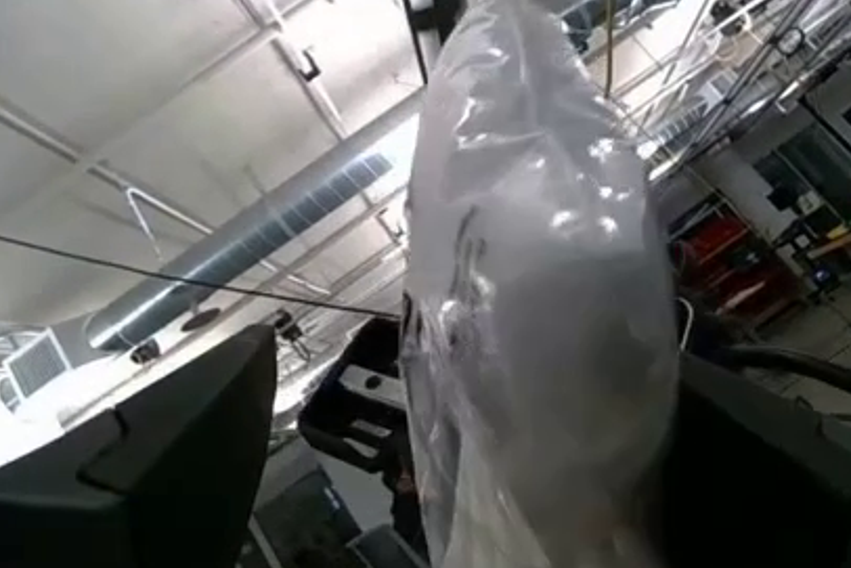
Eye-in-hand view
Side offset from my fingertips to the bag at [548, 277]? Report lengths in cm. 0.8 cm to the right
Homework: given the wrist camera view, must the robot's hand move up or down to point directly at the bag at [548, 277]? up
